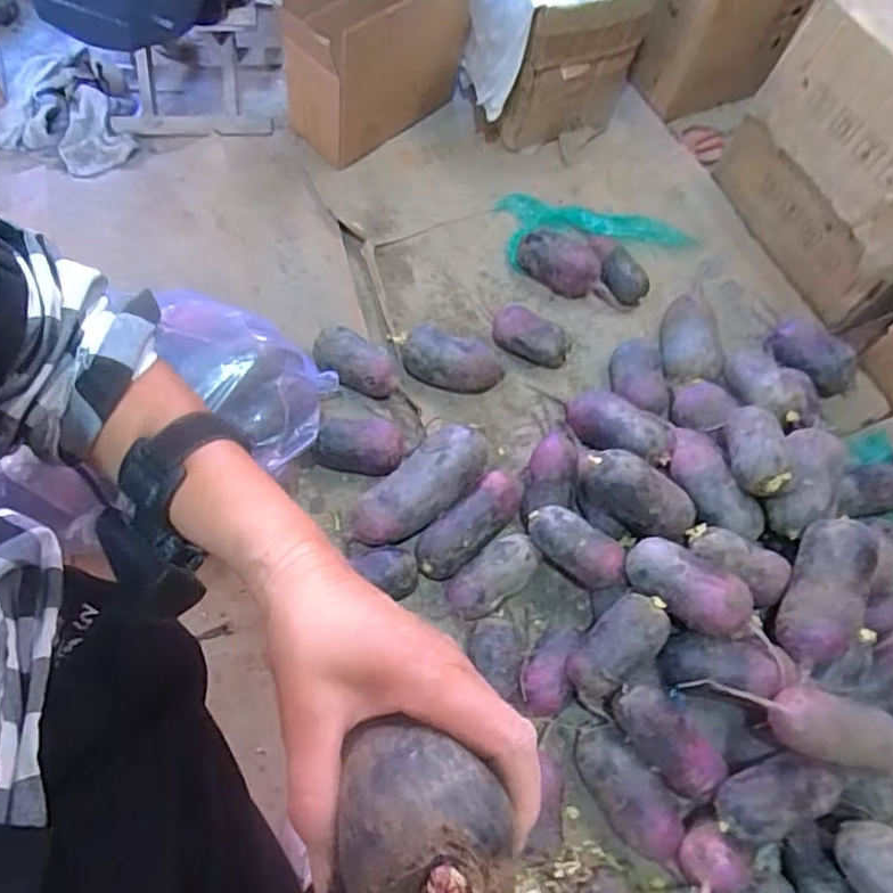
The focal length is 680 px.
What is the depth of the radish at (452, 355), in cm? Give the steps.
Endpoints: (398, 345), (503, 377)
True size ≈ 14.6 cm
Apparent size = √((503 - 398)² + (377 - 345)²) = 110 px
Depth = focal length · true size / apparent size = 680 · 14.6 / 110 = 90.3 cm
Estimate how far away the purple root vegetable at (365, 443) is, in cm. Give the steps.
Endpoints: (316, 438), (408, 452)
True size ≈ 11.8 cm
Apparent size = √((408 - 316)² + (452 - 438)²) = 93 px
Depth = focal length · true size / apparent size = 680 · 11.8 / 93 = 86.3 cm
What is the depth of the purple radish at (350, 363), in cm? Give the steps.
Endpoints: (314, 341), (400, 387)
True size ≈ 12.9 cm
Apparent size = √((400 - 314)² + (387 - 341)²) = 98 px
Depth = focal length · true size / apparent size = 680 · 12.9 / 98 = 89.5 cm
